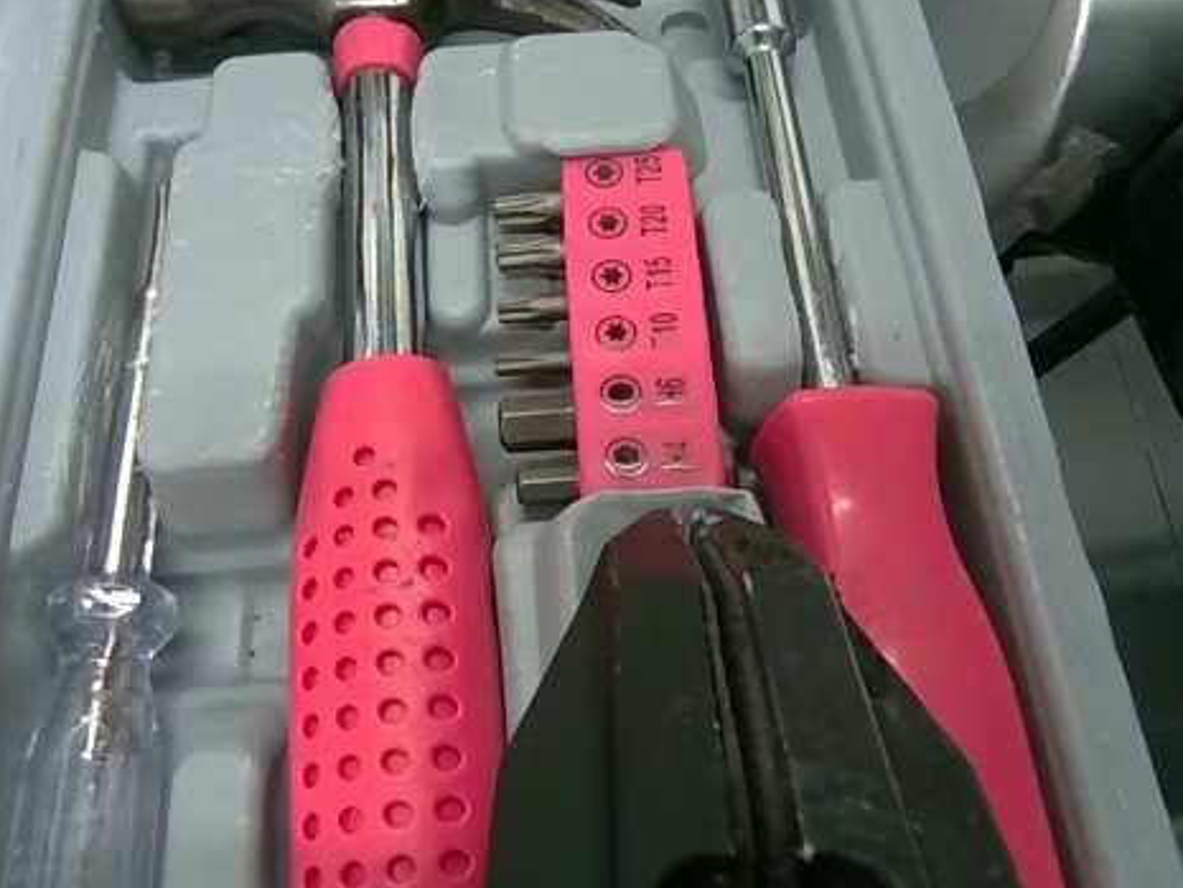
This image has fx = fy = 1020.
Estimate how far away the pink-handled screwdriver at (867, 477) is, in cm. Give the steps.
Real span ~ 1.8 cm
Edge pixels: (775, 510), (935, 453)
Apparent span = sqrt((935 - 775)**2 + (510 - 453)**2) = 170 px
Distance = focal length * real span / apparent span = 1020 * 1.8 / 170 = 10.8 cm
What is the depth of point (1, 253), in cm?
11.7
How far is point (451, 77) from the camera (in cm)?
13.1
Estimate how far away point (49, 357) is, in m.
0.11
